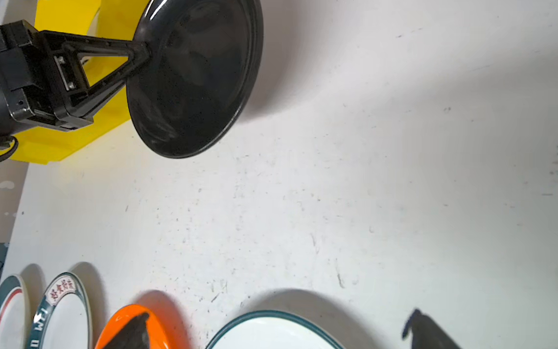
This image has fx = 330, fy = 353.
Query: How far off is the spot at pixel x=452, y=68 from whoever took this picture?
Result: 201 mm
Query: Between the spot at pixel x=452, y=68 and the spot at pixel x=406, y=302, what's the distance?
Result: 136 mm
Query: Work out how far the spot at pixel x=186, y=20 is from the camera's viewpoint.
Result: 274 mm
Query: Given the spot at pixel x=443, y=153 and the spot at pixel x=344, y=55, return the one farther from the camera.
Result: the spot at pixel x=344, y=55
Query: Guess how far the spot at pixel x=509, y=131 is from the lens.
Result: 178 mm
